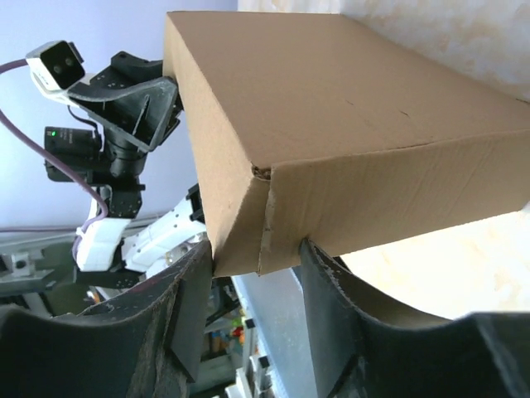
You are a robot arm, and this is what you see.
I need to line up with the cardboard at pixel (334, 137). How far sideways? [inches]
1.2 in to the right
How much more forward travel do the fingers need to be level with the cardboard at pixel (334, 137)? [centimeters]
2.1 cm
